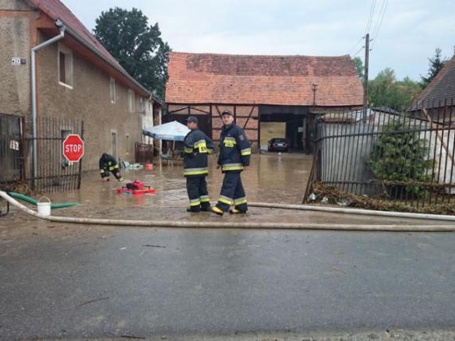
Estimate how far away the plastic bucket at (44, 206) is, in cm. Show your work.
Opposite edges: (44, 195), (44, 216)
Actual size ≈ 33.0 cm
Size in the image = 216 − 195 = 21 px
Focal length ≈ 420 px
Distance = focal length × actual size / size in the image = 420 × 33.0 / 21 = 660.0 cm
